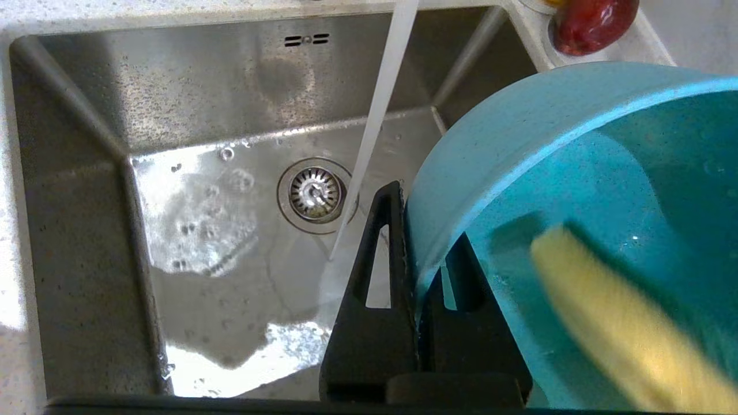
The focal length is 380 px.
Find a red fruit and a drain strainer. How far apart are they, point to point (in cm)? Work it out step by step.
Red fruit: at (593, 22), depth ≈ 36.9 cm
Drain strainer: at (314, 192), depth ≈ 53.1 cm
Offset across the image ≈ 34.1 cm
Depth offset = 53.1 - 36.9 = 16.2 cm
Distance = sqrt(offset across the image^2 + depth offset^2) = sqrt(34.1^2 + 16.2^2) = 37.8 cm
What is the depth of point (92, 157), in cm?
39.1
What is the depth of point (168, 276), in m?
0.45
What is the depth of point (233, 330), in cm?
45.4
